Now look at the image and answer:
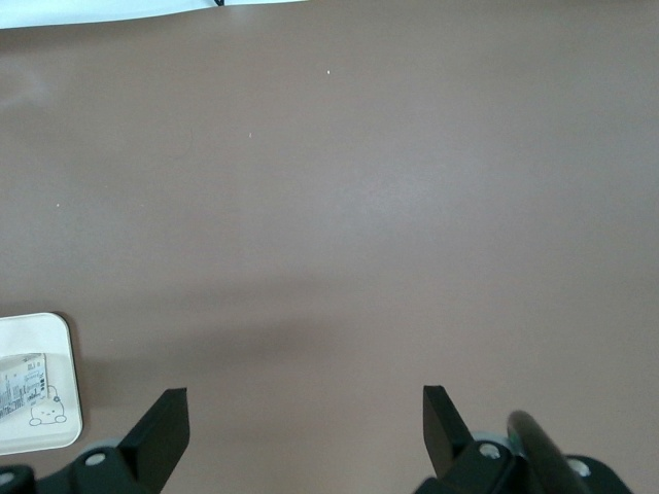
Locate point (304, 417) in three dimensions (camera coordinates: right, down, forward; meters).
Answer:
(-0.045, 0.272, 0.641)

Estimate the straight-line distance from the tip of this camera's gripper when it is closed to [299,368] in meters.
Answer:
0.494

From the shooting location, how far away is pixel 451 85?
2.030ft

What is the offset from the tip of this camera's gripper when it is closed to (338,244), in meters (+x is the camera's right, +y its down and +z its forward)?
(0.021, -0.066, 0.466)

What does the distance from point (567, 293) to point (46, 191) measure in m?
0.846

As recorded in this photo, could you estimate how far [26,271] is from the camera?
2.075 feet

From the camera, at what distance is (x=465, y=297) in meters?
0.633

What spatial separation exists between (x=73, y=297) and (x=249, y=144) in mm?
375

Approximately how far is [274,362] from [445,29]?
59.0 cm

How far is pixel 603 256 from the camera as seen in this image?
2.064 feet

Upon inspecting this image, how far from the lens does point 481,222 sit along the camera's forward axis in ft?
2.059

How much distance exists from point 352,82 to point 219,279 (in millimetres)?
373

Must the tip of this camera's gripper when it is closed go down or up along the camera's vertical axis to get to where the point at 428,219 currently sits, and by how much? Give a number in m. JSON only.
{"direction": "up", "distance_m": 0.105}

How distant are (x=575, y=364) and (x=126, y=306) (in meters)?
0.728

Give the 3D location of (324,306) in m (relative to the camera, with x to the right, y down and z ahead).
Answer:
(-0.011, 0.091, 0.634)

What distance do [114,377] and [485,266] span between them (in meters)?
0.621

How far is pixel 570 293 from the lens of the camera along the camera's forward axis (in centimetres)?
63.2

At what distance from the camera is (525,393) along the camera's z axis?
2.095ft

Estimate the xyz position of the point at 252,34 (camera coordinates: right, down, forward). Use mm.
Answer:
(-124, -334, 617)

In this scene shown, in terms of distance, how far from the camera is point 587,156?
62.3cm

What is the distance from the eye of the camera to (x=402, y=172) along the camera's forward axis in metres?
0.625

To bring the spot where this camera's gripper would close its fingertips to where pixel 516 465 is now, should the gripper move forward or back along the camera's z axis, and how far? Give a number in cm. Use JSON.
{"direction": "back", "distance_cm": 6.3}
